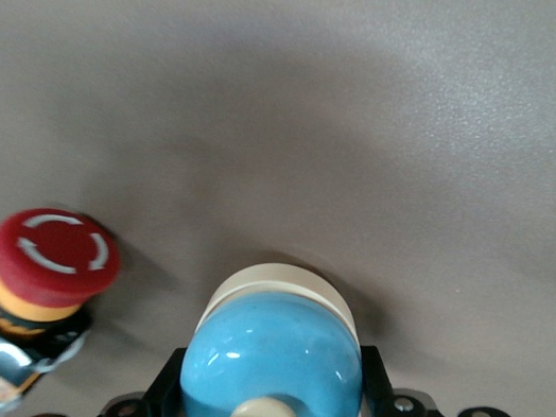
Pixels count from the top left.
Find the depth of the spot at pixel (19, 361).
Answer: Roughly 14.3 centimetres.
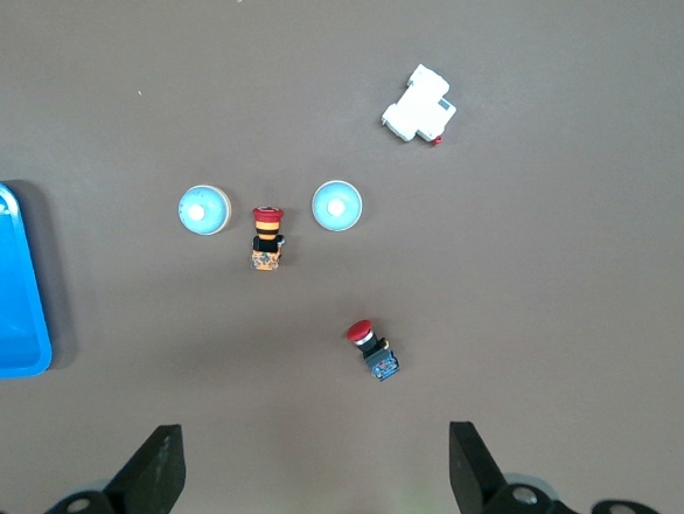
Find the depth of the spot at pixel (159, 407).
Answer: Roughly 64.6 centimetres.
